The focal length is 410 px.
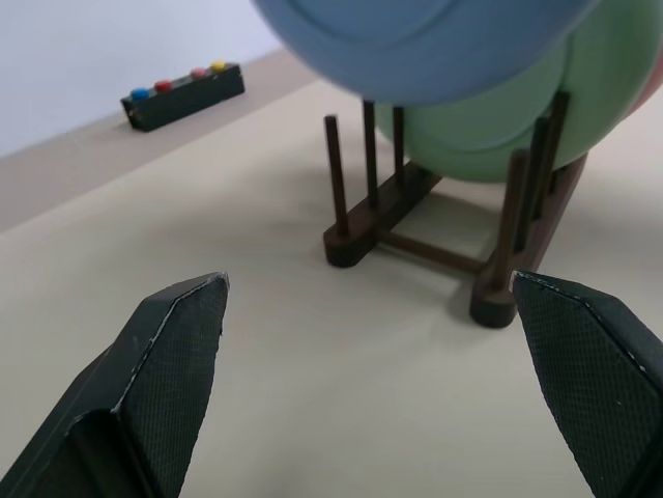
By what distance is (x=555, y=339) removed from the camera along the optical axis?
83 millimetres

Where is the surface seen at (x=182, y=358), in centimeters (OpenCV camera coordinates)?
(-2.7, 2.0, 7.3)

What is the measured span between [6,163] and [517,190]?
1.953ft

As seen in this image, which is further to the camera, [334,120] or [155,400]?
[334,120]

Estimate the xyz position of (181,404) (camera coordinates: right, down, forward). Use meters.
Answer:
(-0.026, 0.027, 0.072)

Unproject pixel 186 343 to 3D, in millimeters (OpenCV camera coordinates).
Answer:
(-27, 17, 76)

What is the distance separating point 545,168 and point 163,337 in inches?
9.68

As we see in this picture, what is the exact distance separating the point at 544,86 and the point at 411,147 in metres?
0.100

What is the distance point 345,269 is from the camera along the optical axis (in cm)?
27.5

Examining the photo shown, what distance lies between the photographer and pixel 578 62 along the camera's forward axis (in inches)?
8.53

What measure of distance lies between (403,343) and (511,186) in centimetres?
9.6

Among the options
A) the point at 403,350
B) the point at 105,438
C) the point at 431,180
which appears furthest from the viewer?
the point at 431,180

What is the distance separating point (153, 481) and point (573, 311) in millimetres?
78

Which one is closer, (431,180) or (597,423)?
(597,423)

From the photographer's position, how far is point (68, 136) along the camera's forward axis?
1.857 feet

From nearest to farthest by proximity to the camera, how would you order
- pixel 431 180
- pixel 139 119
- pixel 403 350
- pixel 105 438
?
1. pixel 105 438
2. pixel 403 350
3. pixel 431 180
4. pixel 139 119

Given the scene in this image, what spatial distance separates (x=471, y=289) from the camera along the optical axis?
224 mm

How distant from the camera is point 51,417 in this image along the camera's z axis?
0.184ft

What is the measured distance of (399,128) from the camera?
0.981 ft

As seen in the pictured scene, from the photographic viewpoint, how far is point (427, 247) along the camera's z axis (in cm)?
26.4

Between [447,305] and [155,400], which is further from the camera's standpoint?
[447,305]

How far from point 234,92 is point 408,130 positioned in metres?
0.408

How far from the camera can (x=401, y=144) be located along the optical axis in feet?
1.006
